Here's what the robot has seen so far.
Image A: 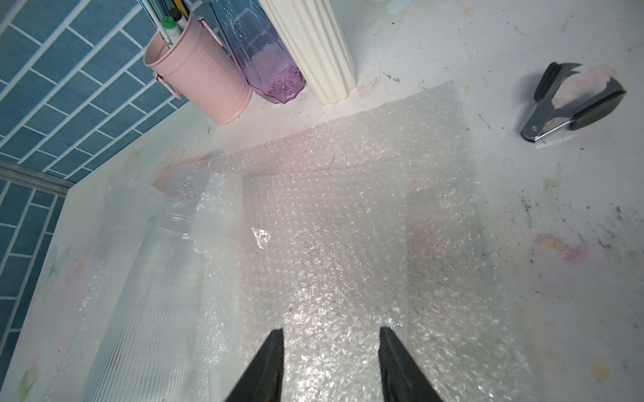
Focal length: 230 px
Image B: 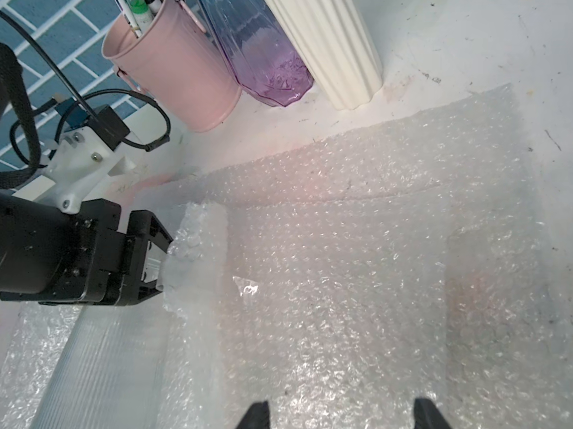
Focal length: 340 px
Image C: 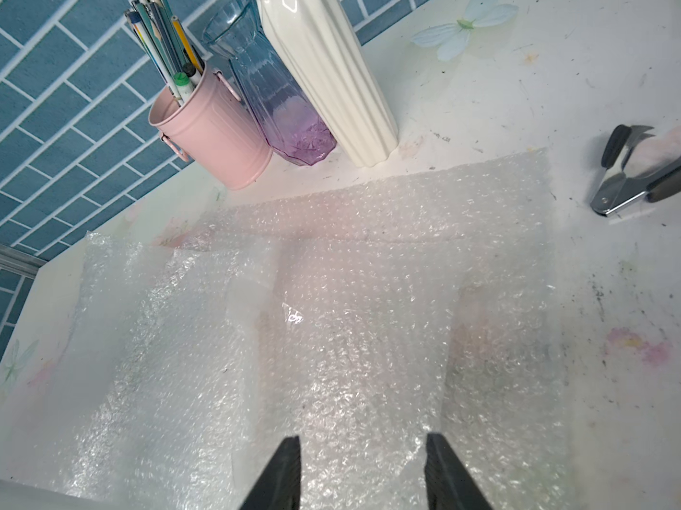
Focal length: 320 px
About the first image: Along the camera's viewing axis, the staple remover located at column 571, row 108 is 184 millimetres out.
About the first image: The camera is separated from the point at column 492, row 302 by 163 millimetres.
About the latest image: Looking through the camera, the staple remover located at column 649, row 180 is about 197 millimetres away.
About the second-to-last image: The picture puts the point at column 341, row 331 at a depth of 237 millimetres.
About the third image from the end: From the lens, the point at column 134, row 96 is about 485 millimetres away.
